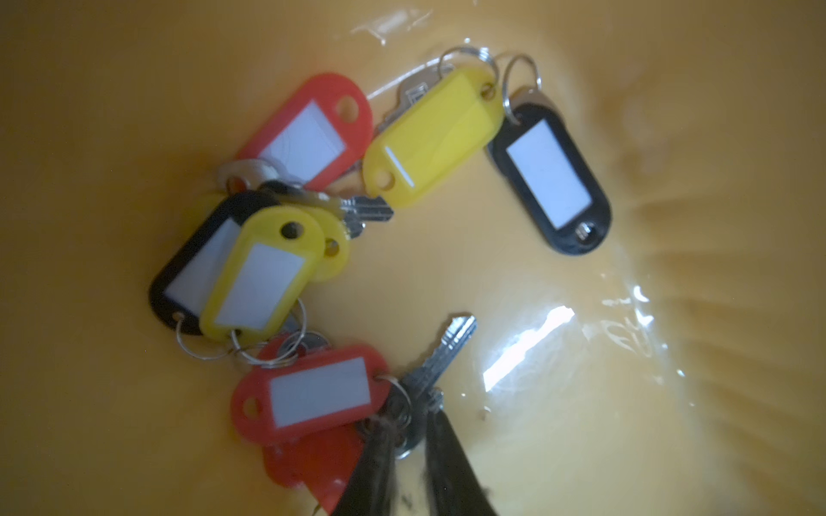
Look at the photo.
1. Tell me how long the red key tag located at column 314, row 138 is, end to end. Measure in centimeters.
approx. 3.2 cm
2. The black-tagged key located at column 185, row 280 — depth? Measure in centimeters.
approx. 8.3 cm
